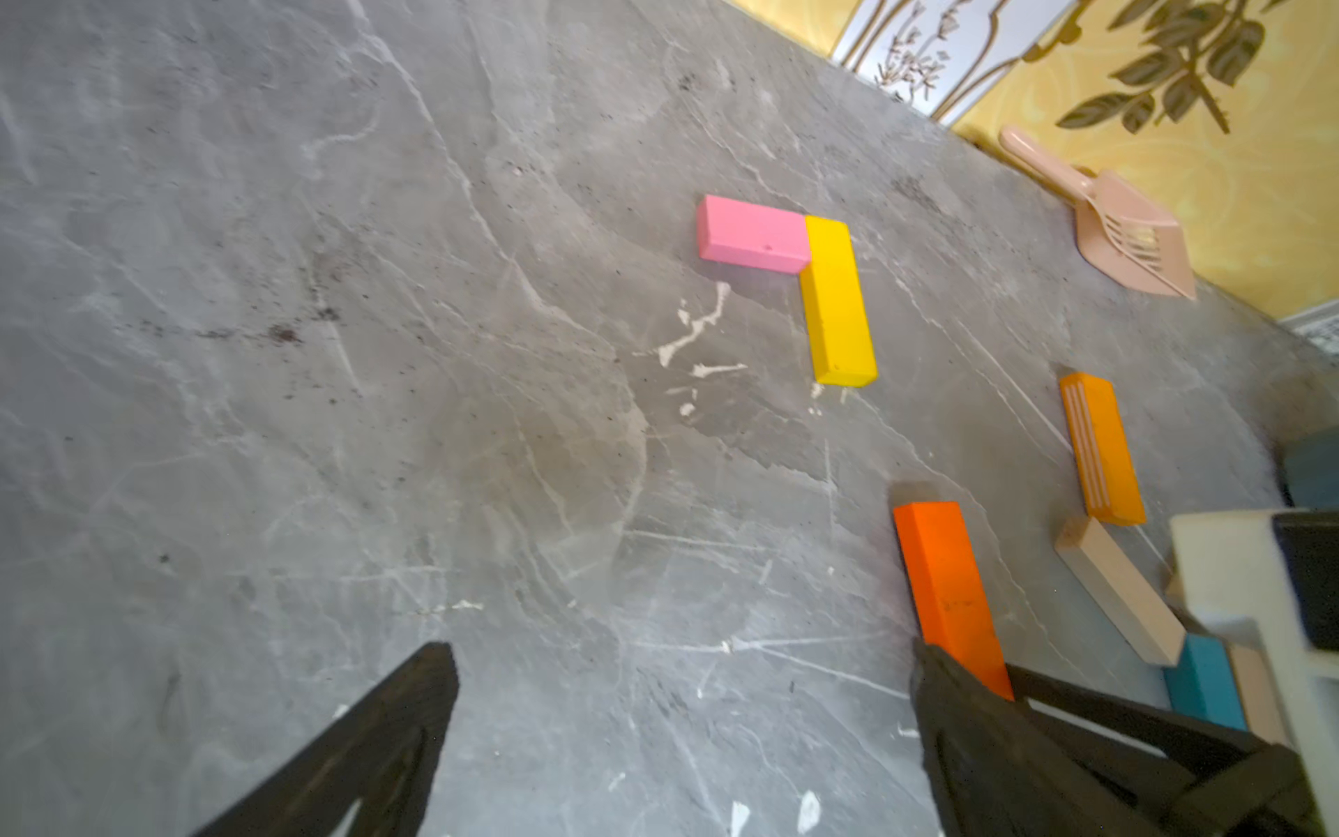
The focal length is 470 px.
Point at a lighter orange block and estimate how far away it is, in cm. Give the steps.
Pixel: (1102, 450)
Edge pixels: (1075, 456), (1127, 443)
Span in the image = √((1127 − 1075)² + (456 − 443)²) = 54 px
True span ≈ 3.3 cm
Depth = focal length × true span ÷ span in the image = 470 × 3.3 ÷ 54 = 28.7 cm
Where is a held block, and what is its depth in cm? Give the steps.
Pixel: (950, 586)
Edge pixels: (917, 613), (985, 594)
Span in the image = √((985 − 917)² + (613 − 594)²) = 71 px
True span ≈ 3.2 cm
Depth = focal length × true span ÷ span in the image = 470 × 3.2 ÷ 71 = 21.2 cm
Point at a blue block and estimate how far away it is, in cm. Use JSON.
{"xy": [1203, 681], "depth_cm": 24.2}
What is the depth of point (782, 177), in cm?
29.0
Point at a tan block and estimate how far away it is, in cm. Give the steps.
Pixel: (1120, 591)
Edge pixels: (1101, 609), (1143, 576)
Span in the image = √((1143 − 1101)² + (609 − 576)²) = 53 px
True span ≈ 2.8 cm
Depth = focal length × true span ÷ span in the image = 470 × 2.8 ÷ 53 = 24.8 cm
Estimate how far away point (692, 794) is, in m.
0.169
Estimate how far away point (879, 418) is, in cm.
25.2
